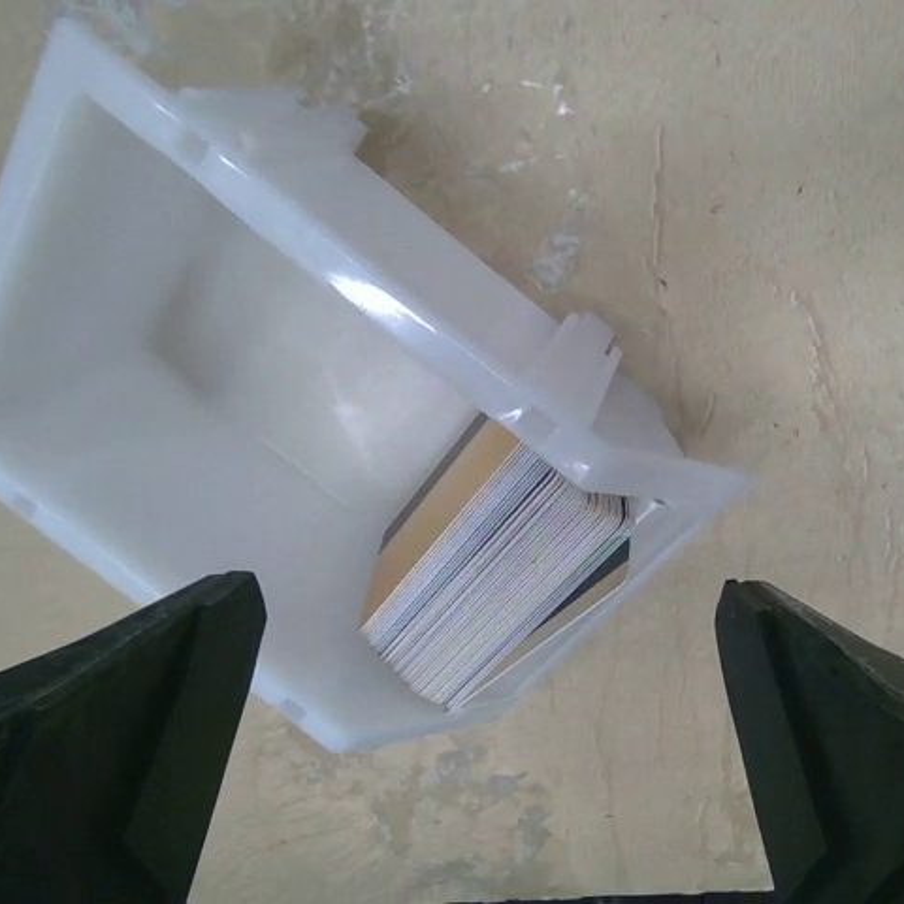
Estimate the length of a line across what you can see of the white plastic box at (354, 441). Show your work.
Physical span ≈ 17.5 cm
Endpoints: (2, 175), (595, 624)
Apparent span = sqrt((595 - 2)^2 + (624 - 175)^2) = 744 px
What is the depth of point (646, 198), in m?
0.220
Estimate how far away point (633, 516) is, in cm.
20.0
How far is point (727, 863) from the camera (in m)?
0.308
